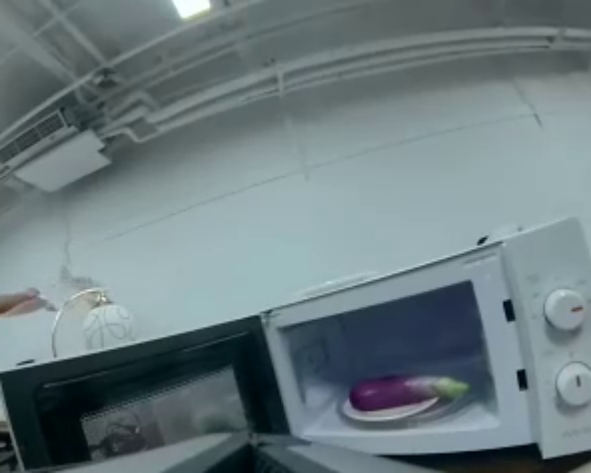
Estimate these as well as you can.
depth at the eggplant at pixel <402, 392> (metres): 0.375
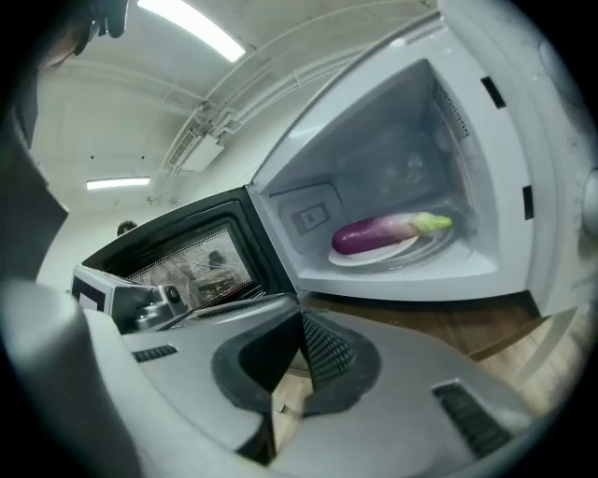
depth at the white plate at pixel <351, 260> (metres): 0.188
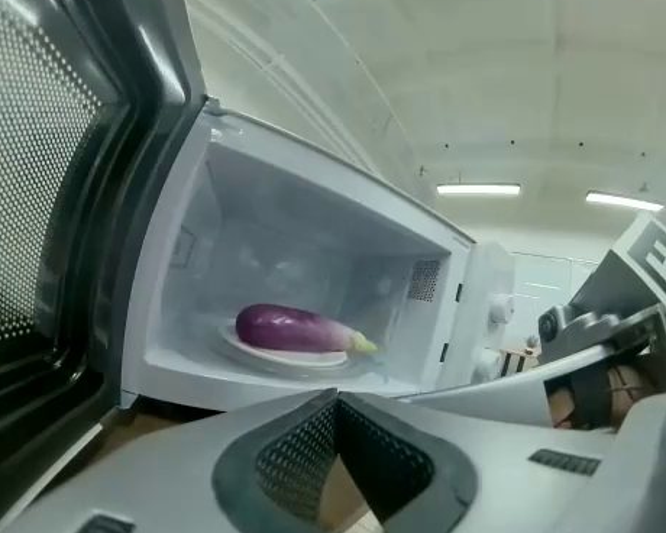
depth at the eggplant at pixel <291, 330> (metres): 0.207
